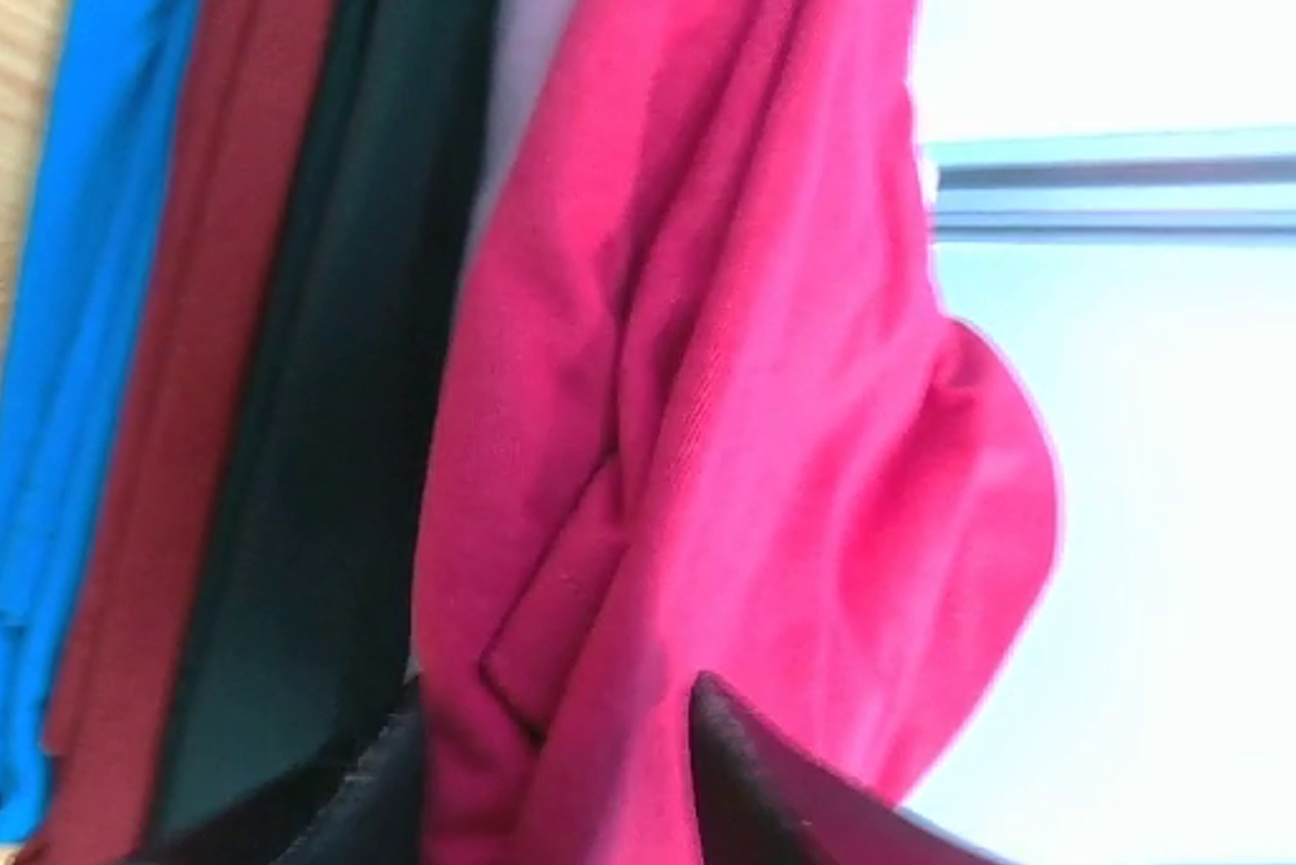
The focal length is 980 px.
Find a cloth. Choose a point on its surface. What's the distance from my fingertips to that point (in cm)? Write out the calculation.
Where the fingertips would meet: at (561, 694), depth ≈ 14.9 cm
Cloth: at (134, 8), depth ≈ 15.3 cm
Ahead = object depth - fingertip depth = 15.3 - 14.9 = 0.4 cm
Right of the fingertips ≈ -6.8 cm
Down from the fingertips ≈ -10.8 cm
Total distance = sqrt(ahead^2 + right^2 + down^2) = sqrt(0.4^2 + (-6.8)^2 + (-10.8)^2) = 12.8 cm
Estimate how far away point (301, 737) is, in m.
0.163
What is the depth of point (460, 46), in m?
0.146
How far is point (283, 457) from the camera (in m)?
0.151
